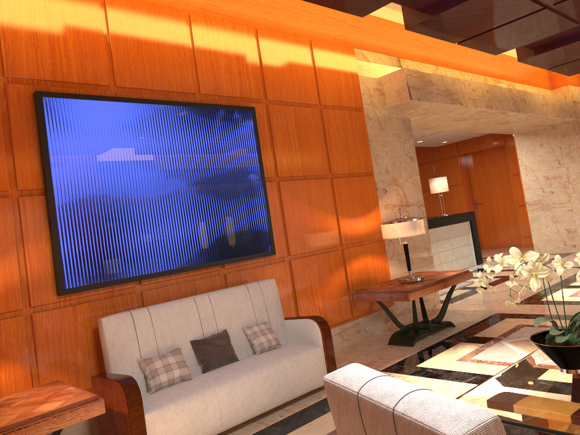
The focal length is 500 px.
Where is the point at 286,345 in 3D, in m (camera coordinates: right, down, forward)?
(-0.03, 1.24, 4.19)

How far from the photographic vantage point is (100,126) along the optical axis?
3837 mm

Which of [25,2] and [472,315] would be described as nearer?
[25,2]

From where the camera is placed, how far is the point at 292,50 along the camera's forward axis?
5.47 metres

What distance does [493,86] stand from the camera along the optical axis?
8058 mm

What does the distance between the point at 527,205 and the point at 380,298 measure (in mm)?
7777

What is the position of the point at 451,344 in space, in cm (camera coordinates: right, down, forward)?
(158, 145, 493)

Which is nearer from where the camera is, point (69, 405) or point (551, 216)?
point (69, 405)

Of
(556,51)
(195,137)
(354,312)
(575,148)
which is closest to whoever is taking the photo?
(195,137)

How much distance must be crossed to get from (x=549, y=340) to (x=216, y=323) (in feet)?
7.98

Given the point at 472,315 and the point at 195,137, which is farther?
the point at 472,315

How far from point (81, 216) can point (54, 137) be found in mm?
589

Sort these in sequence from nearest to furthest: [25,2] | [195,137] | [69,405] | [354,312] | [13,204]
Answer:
1. [69,405]
2. [13,204]
3. [25,2]
4. [195,137]
5. [354,312]

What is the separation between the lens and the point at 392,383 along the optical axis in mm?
1168

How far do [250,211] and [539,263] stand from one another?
9.36 feet

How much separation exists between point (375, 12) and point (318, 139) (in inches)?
92.9

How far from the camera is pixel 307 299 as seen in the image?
509cm

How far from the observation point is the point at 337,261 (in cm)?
547

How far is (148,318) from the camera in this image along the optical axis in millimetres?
3648

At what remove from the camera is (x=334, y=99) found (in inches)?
230

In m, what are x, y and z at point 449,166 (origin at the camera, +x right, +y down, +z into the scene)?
(4.49, -0.86, 14.12)

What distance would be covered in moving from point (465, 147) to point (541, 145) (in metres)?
2.79

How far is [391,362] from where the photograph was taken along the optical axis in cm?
462
